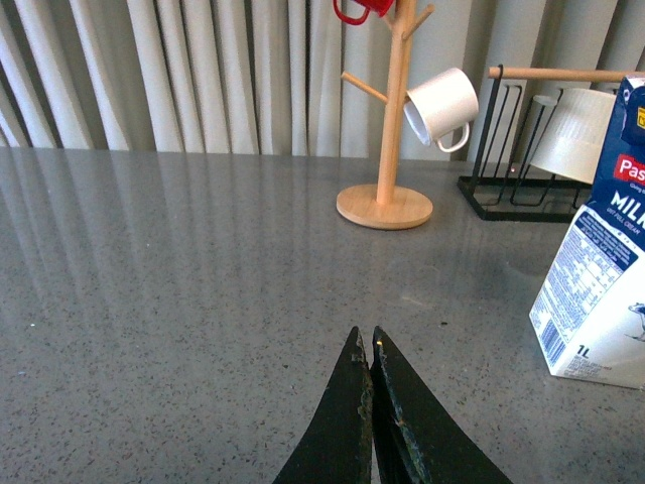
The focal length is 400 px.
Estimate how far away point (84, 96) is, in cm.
71.4
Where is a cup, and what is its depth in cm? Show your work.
Location: (441, 106)
Endpoints: (413, 129), (476, 97)
Size in the image = √((476 − 413)² + (129 − 97)²) = 71 px
Actual size ≈ 8.1 cm
Depth = focal length × actual size / size in the image = 400 × 8.1 / 71 = 45.6 cm
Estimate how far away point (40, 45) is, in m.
0.649
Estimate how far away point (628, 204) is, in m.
0.259
